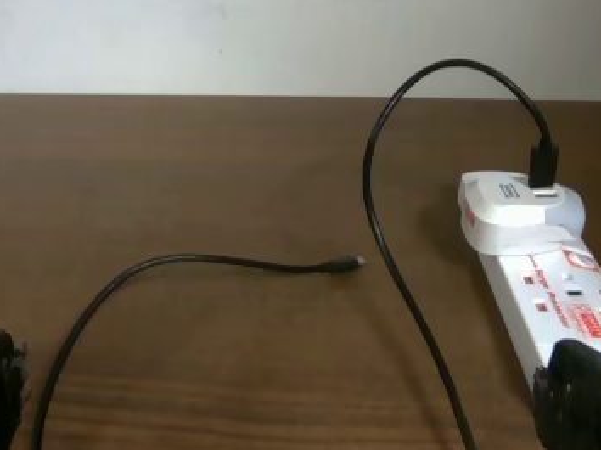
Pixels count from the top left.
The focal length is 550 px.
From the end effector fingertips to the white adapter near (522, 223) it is 27.7 centimeters.
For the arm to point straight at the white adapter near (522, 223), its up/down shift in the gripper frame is 10.1 centimeters down.
